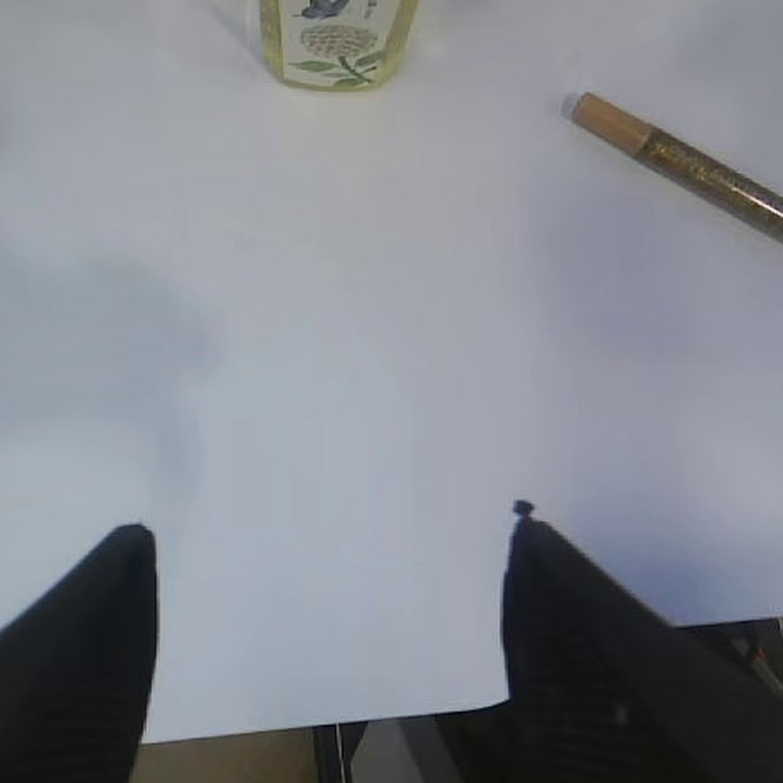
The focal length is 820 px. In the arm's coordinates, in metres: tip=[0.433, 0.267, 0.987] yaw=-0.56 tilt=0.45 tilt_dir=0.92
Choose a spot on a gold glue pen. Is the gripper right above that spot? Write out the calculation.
Gold glue pen: at (657, 150)
Going straight down, the gripper lands at: (298, 483)
Gap right in the image ≈ 0.149 m
Gap up in the image ≈ 0.142 m
Image right, in the arm's axes = (cos(yaw), sin(yaw)) = (cos(-0.56), sin(-0.56)) = (0.847, -0.531)
Image up, in the arm's axes = (-sin(yaw), cos(yaw)) = (0.531, 0.847)
Move = gap right · image right + gap up · image up = 0.149 · (0.847, -0.531) + 0.142 · (0.531, 0.847) = (0.202, 0.041) m
New position = tip + move = (0.433, 0.267) + (0.202, 0.041) = (0.635, 0.308) m
Distance to move = √(0.202² + 0.041²) = 0.206 m
Lined up (within 0.02 m)? 0.206 ≥ 0.02, so no
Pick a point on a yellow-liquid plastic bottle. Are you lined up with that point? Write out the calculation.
Yellow-liquid plastic bottle: at (327, 42)
Going straight down, the gripper lands at: (298, 483)
Gap right in the image ≈ 0.008 m
Gap up in the image ≈ 0.168 m
Image right, in the arm's axes = (cos(yaw), sin(yaw)) = (cos(-0.56), sin(-0.56)) = (0.847, -0.531)
Image up, in the arm's axes = (-sin(yaw), cos(yaw)) = (0.531, 0.847)
Move = gap right · image right + gap up · image up = 0.008 · (0.847, -0.531) + 0.168 · (0.531, 0.847) = (0.096, 0.138) m
New position = tip + move = (0.433, 0.267) + (0.096, 0.138) = (0.529, 0.405) m
Distance to move = √(0.096² + 0.138²) = 0.168 m
Lined up (within 0.02 m)? 0.168 ≥ 0.02, so no
